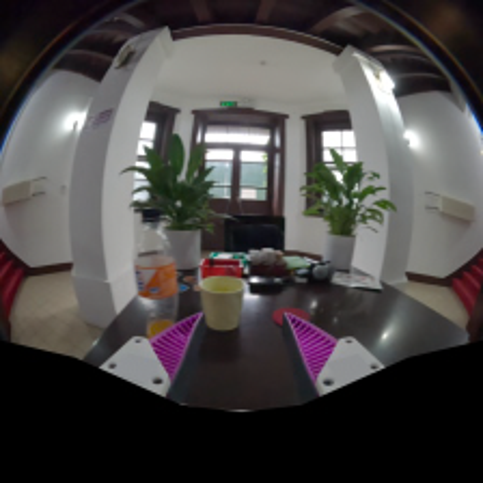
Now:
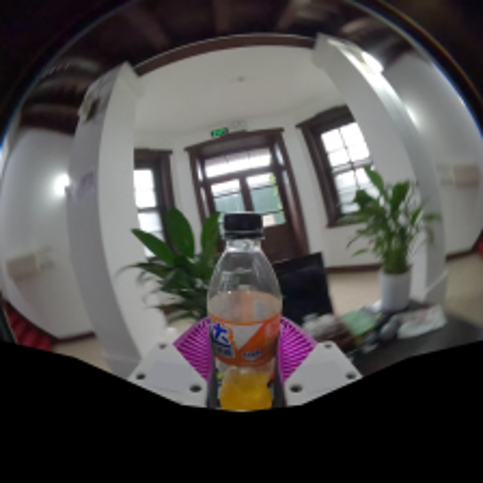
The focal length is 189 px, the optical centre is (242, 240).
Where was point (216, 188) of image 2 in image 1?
[211, 153]
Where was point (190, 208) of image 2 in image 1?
hidden
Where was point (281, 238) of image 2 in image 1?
[258, 213]
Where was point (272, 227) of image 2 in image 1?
[253, 201]
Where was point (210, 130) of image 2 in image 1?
[220, 100]
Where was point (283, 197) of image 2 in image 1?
[270, 176]
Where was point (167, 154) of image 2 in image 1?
[174, 112]
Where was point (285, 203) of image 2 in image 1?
[270, 183]
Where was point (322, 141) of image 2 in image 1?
[322, 137]
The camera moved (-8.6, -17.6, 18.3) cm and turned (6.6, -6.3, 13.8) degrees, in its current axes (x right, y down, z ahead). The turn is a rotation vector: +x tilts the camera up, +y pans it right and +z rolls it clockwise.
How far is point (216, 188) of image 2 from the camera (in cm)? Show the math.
In image 1: (211, 153)
Lens distortion: too large to triangulate
Depth by eye ≈ 364.0 cm
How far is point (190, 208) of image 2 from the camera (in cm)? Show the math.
In image 1: hidden, so can't triangulate
Depth by eye ≈ 336.9 cm
